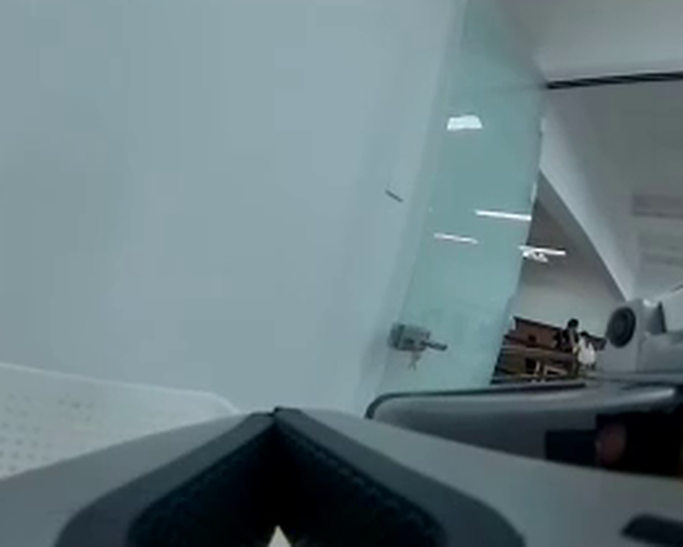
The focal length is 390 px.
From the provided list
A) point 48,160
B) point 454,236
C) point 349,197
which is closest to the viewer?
point 48,160

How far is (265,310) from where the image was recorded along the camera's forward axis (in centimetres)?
93.9

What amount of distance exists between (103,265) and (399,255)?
878 mm

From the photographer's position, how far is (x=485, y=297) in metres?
1.567

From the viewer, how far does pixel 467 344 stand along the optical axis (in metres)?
1.524

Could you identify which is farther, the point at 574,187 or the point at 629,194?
the point at 629,194

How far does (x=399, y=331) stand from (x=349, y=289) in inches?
7.46

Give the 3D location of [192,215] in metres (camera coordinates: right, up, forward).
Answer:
(-0.301, 0.114, 0.756)

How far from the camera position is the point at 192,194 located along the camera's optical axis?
74.5 centimetres

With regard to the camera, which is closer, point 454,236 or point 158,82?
point 158,82

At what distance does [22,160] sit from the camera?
0.507m

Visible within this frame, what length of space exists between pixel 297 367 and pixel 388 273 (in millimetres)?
411

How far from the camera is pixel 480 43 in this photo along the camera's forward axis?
4.131ft

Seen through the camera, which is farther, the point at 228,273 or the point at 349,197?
the point at 349,197

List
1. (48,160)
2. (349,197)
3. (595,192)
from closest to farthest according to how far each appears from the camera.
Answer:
1. (48,160)
2. (349,197)
3. (595,192)

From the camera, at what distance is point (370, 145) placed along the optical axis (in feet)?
3.539

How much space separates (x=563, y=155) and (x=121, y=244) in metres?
2.939

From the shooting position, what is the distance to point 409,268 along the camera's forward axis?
4.338 ft

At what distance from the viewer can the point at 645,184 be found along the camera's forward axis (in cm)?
332.6

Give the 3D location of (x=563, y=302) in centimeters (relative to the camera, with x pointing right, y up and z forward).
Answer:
(297.0, -43.3, 511.5)

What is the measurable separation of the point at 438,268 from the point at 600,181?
301.5 cm

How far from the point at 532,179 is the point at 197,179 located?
1.545 m

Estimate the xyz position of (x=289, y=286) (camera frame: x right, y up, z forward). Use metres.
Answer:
(-0.128, -0.034, 0.975)
